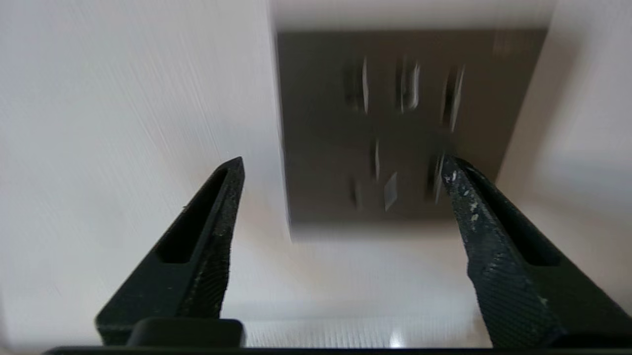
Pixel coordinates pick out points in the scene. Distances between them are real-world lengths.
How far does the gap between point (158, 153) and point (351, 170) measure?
8.7cm

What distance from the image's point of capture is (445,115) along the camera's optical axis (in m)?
0.130

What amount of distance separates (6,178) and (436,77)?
7.81 inches

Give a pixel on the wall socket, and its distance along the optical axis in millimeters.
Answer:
(405, 128), 134 millimeters

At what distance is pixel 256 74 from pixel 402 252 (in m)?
0.114

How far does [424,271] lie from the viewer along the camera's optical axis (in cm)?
17.6

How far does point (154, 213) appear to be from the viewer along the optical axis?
0.527ft

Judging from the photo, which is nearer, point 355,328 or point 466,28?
point 466,28

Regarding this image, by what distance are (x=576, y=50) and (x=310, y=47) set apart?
3.94 inches

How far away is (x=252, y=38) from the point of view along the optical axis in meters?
0.119

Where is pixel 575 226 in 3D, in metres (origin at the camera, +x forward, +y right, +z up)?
(0.163, 0.132, -0.022)

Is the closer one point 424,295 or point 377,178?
point 377,178

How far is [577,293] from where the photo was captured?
65 mm

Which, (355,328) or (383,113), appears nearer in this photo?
(383,113)

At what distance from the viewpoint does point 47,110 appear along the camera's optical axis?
0.134m

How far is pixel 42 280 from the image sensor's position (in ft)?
0.605

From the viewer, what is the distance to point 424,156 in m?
0.140

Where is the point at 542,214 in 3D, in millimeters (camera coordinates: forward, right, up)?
(159, 112, -16)
